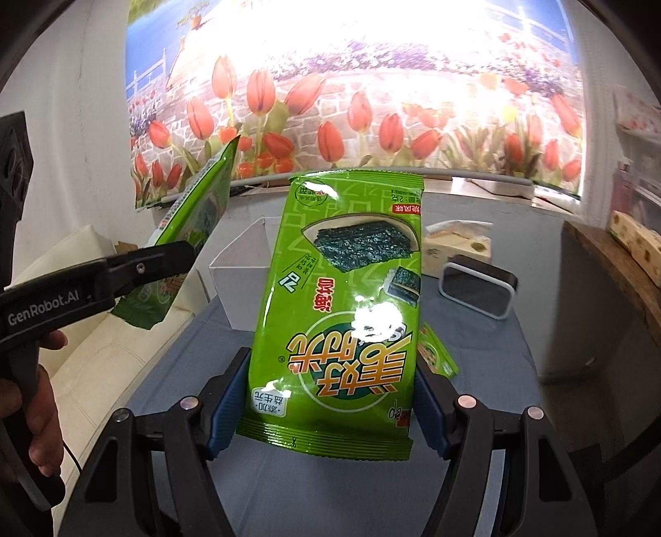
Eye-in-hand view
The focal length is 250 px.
Measure how much further back the small green packet at pixel (x=438, y=355) is relative to the point at (x=347, y=343). [inches]
Answer: 7.0
Between the point at (x=202, y=279) and the tissue box at pixel (x=454, y=243), which is at greater depth?
Answer: point at (x=202, y=279)
quick q: the point at (x=398, y=283) farther from cam than the point at (x=407, y=89)?
Answer: No.
